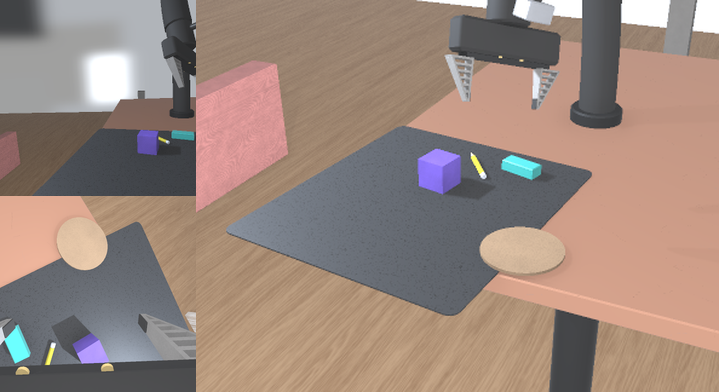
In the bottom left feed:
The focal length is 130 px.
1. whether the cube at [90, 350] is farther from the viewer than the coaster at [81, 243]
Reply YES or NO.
NO
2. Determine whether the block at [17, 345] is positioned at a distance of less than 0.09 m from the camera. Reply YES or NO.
NO
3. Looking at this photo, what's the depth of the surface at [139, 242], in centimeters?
30.9 cm
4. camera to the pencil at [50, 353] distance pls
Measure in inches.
8.9 in
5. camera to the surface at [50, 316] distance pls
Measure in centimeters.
23.4 cm
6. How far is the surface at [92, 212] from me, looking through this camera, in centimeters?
128.1 cm
